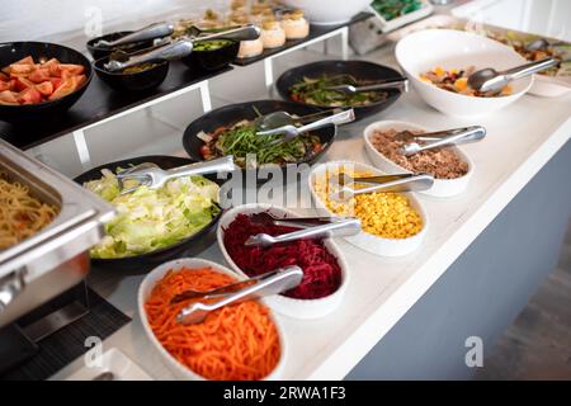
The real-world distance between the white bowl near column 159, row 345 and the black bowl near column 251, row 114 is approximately 0.73 metres.
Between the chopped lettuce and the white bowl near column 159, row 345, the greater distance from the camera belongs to the chopped lettuce.
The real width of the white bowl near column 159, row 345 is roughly 0.19 metres.
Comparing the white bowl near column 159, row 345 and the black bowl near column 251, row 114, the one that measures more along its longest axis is the black bowl.
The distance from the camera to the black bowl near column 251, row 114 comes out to 1.88 metres.
